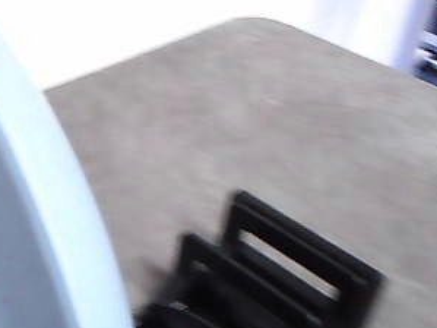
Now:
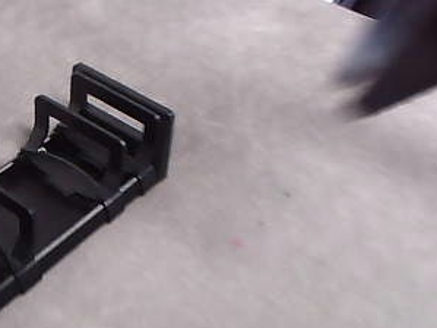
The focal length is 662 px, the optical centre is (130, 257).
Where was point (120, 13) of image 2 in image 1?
[269, 123]
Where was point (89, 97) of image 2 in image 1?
[246, 234]
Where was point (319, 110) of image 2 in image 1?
out of view
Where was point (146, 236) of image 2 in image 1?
out of view
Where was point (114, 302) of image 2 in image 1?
out of view
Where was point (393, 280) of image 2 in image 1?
out of view
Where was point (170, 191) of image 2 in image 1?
out of view
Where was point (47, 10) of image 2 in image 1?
[179, 113]
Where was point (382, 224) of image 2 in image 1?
out of view
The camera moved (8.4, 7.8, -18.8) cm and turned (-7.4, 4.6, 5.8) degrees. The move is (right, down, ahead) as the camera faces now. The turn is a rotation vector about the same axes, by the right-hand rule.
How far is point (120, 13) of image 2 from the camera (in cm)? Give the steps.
Same point in image 1: (269, 123)
Lens distortion: small
With the camera's turn undone = (269, 123) rotated by (7.4, -4.6, -5.8) degrees = (199, 22)
Parallax in x = 199 - 120 = 79 px
Pixels from centre = 199 - 130 = 69 px
Depth = (focal length * move right - pixels from centre * move ahead) / parallax = (662 * 8.4 - 69 * (-18.8)) / 79 = (5560.8 - (-1297.2)) / 79 = 6858 / 79 = 86.8 cm
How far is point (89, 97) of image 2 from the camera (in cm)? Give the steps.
Same point in image 1: (246, 234)
Lens distortion: small
With the camera's turn undone = (246, 234) rotated by (7.4, -4.6, -5.8) degrees = (186, 139)
Parallax in x = 186 - 89 = 97 px
Pixels from centre = 186 - 130 = 56 px
Depth = (focal length * move right - pixels from centre * move ahead) / parallax = (662 * 8.4 - 56 * (-18.8)) / 97 = (5560.8 - (-1052.8)) / 97 = 6613.6 / 97 = 68.2 cm
